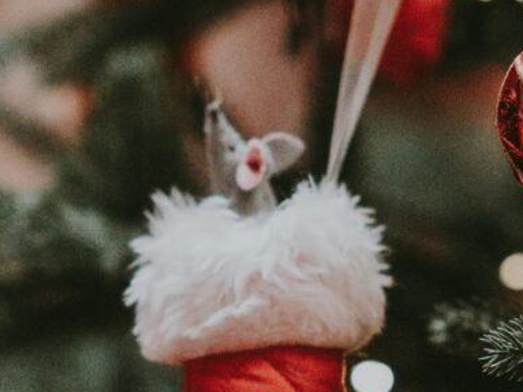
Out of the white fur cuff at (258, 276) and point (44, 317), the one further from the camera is point (44, 317).
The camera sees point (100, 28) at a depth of 60 cm.
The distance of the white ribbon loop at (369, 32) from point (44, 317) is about 18 cm.
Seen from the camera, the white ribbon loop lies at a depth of 44 cm.
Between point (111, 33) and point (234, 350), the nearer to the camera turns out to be point (234, 350).
